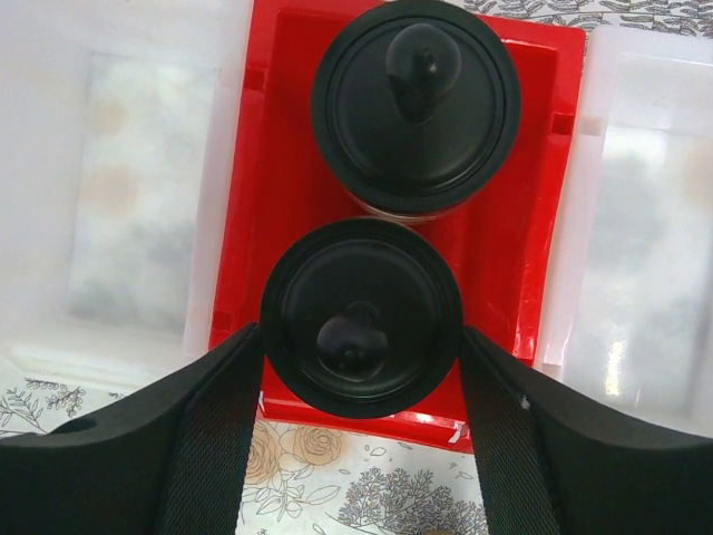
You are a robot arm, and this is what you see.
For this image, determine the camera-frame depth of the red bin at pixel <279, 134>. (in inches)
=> That's 7.2 in.
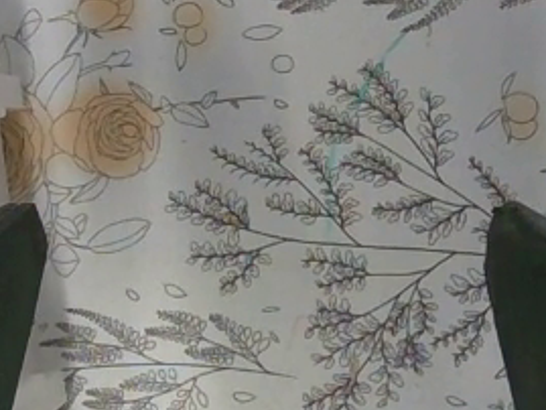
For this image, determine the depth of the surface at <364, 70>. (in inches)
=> That's 10.1 in.
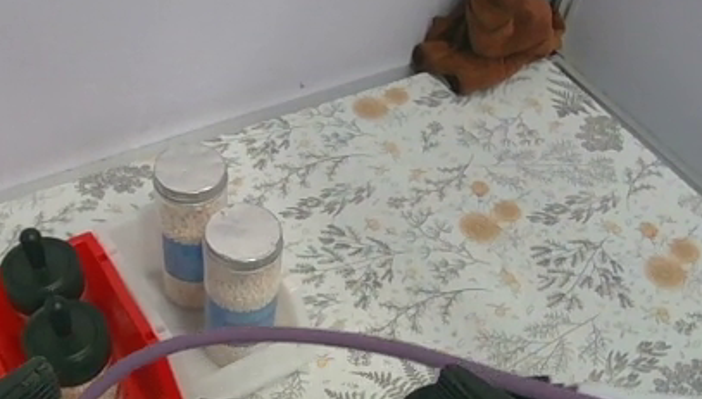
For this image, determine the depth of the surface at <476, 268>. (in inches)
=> That's 29.1 in.
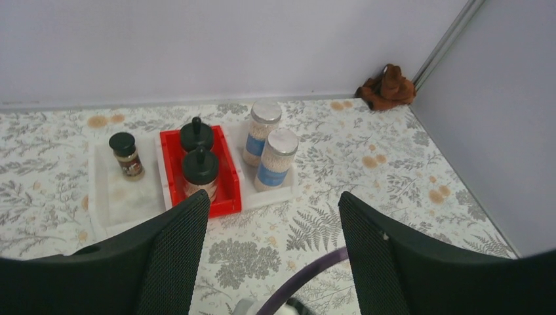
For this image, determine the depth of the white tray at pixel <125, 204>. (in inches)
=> That's 20.8 in.
